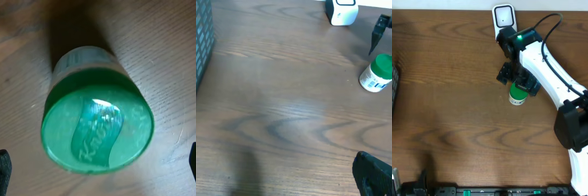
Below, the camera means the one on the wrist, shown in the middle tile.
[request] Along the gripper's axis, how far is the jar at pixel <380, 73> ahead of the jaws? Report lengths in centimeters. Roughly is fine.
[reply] 34 centimeters more.
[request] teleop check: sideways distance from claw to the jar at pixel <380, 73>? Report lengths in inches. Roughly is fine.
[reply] Something like 11 inches right.
